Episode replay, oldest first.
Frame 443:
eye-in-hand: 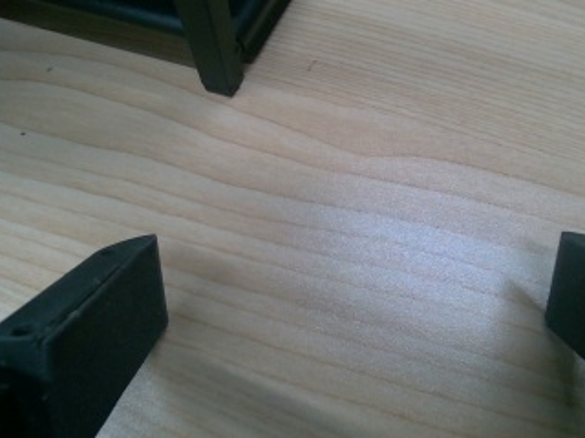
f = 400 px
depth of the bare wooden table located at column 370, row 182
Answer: 11.2 centimetres
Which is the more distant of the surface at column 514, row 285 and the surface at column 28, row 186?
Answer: the surface at column 28, row 186
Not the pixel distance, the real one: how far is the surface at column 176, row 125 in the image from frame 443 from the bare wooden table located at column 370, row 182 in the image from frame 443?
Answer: 6.3 centimetres
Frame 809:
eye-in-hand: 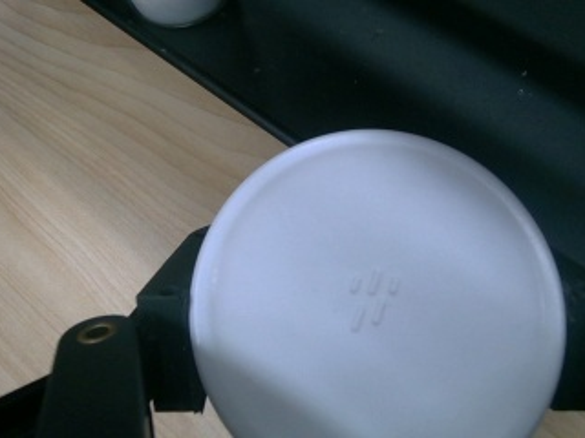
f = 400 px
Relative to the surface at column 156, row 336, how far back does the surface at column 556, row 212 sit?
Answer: 10.1 centimetres
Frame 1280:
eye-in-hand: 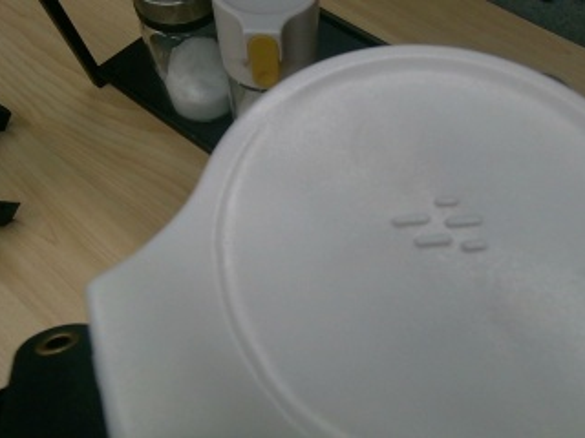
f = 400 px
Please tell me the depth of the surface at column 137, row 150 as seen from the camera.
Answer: 34.3 centimetres
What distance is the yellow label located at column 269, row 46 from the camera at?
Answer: 20.4 centimetres
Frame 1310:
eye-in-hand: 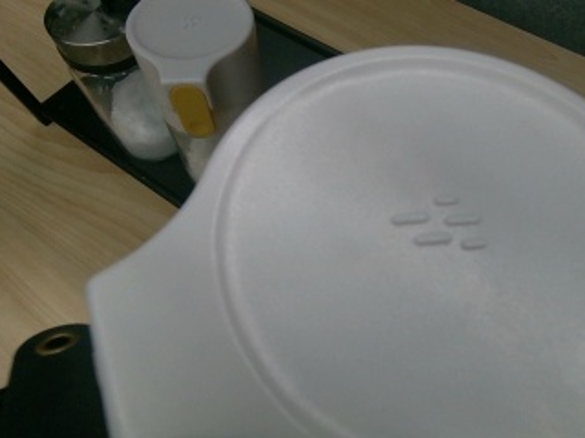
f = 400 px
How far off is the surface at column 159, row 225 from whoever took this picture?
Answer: 30.3 centimetres
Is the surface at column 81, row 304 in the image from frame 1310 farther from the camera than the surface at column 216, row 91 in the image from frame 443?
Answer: yes
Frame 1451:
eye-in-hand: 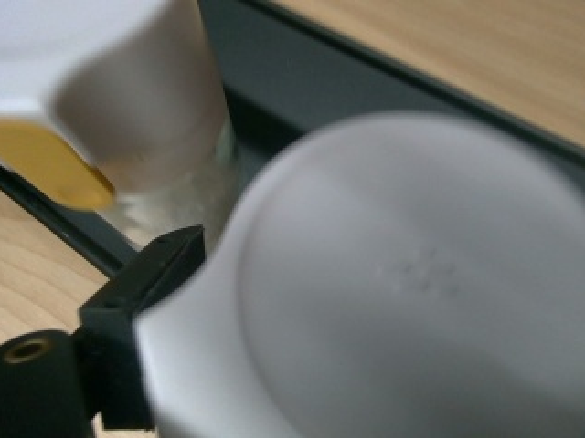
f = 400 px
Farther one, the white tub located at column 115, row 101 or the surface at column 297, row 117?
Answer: the surface at column 297, row 117
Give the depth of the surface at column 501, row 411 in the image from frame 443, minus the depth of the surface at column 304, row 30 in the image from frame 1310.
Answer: -30.7 centimetres
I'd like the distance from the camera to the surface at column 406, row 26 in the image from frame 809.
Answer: 20.8 centimetres
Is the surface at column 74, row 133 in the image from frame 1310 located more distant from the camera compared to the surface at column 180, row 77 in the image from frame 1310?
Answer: yes
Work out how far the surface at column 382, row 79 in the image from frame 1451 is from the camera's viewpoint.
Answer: 24.3 centimetres
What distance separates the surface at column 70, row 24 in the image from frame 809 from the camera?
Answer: 24.6 centimetres
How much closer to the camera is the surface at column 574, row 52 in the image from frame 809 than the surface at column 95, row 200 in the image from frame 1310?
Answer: 11.9 centimetres
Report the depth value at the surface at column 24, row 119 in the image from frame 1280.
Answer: 35.8 centimetres
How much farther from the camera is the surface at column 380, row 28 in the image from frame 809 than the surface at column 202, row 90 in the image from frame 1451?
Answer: 10.2 centimetres
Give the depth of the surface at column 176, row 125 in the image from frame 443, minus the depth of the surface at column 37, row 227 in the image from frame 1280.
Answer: -18.6 centimetres
